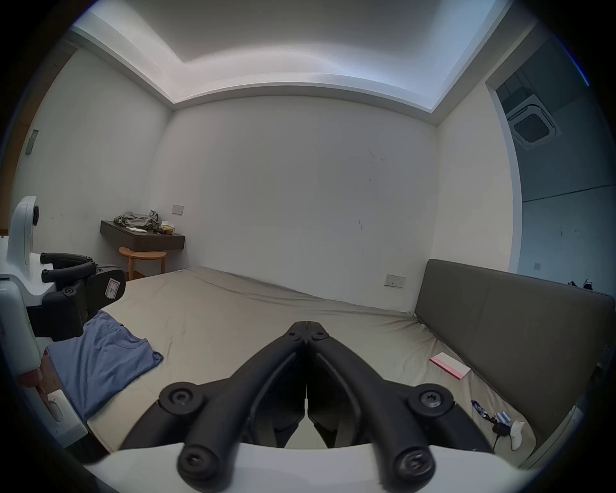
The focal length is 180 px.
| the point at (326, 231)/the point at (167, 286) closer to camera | The point at (167, 286) |
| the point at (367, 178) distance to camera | 1.40 meters |
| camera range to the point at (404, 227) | 1.38 meters |
